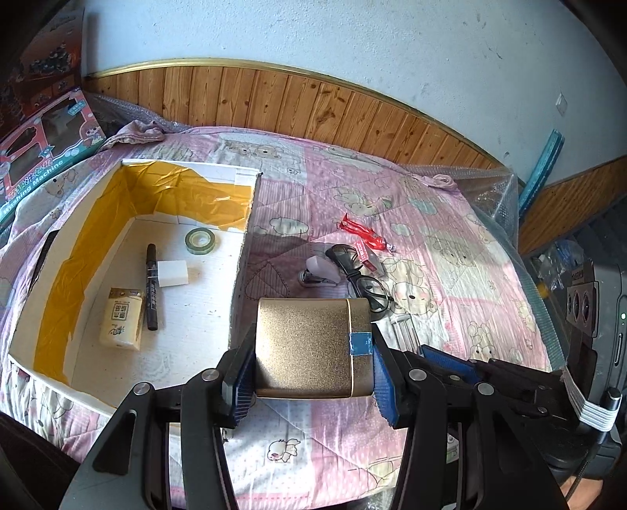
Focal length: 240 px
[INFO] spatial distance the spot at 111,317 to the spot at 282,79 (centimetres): 66.5
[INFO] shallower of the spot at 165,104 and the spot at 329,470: spot at 329,470
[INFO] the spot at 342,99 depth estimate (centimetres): 57.2
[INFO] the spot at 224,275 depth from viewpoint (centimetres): 32.4
